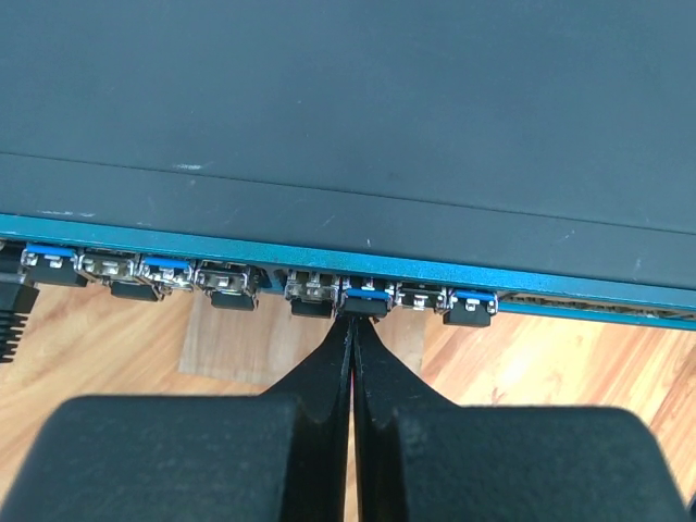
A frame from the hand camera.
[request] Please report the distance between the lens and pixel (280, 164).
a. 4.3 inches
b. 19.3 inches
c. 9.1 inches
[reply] a.
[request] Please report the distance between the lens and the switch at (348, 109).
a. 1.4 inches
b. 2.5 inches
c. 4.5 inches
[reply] c.
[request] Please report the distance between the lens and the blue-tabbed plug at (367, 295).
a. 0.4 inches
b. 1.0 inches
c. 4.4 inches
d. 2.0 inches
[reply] c.
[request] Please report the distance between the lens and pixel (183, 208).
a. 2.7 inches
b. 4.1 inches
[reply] b.
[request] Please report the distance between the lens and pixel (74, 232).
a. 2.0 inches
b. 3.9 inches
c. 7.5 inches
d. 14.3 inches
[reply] b.
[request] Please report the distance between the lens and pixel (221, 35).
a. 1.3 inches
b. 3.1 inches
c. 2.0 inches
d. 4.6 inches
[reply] d.
